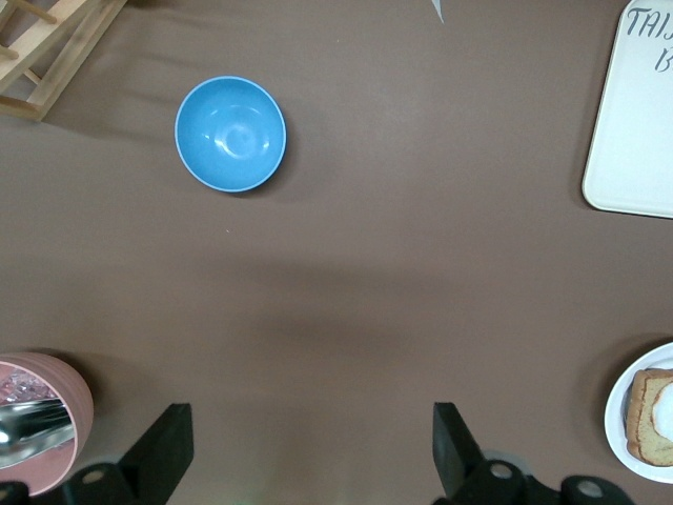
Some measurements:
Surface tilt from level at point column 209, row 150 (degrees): 33
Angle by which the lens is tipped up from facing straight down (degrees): 10
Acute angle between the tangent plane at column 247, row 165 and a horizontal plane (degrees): 17
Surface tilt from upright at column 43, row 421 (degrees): 68
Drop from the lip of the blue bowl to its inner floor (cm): 3.8
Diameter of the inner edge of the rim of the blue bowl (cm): 12.2
